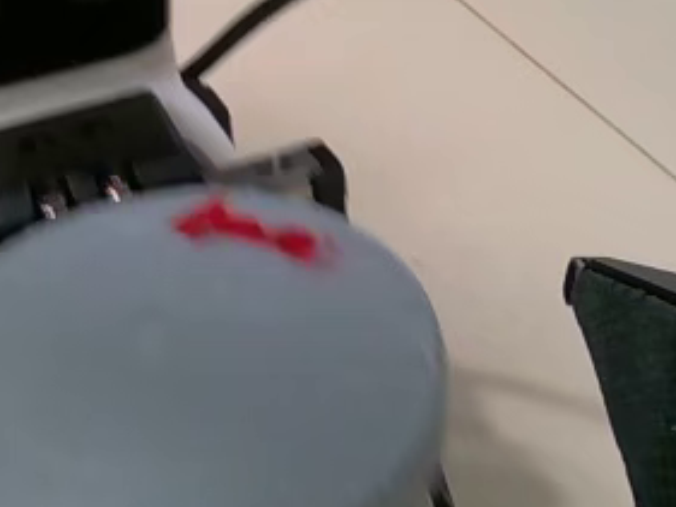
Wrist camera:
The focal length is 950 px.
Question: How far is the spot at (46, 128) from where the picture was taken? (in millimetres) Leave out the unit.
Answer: 153

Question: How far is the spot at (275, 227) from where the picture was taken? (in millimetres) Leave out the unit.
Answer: 99

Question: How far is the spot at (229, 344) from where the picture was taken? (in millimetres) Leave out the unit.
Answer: 85

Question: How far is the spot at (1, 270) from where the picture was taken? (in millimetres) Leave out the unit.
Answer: 94

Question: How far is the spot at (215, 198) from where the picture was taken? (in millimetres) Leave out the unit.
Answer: 104

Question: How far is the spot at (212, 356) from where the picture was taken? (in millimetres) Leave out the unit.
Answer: 84

